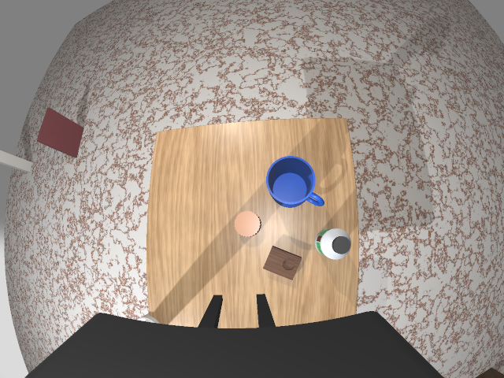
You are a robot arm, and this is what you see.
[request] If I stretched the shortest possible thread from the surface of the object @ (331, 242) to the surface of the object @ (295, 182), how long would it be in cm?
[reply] 4.9 cm
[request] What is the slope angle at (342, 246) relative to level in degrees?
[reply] 0 deg
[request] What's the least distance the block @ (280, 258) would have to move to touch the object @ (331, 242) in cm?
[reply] 3.8 cm
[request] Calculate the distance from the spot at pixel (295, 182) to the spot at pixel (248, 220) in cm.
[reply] 13.8 cm
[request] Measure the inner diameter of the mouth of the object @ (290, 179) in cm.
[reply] 8.5 cm
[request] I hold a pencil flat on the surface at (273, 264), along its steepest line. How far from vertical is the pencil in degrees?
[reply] 90 deg
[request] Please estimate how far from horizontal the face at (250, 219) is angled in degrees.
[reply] 0 deg
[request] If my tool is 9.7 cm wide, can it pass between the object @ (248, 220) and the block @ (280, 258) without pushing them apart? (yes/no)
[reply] no
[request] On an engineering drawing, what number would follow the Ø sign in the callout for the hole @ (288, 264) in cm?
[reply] 2.6 cm
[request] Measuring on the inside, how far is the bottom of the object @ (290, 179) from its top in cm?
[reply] 9.2 cm
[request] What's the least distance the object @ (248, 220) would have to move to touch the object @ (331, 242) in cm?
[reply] 12.5 cm
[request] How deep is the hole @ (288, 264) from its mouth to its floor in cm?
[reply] 0.6 cm
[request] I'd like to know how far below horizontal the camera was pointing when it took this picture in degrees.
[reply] 76 deg
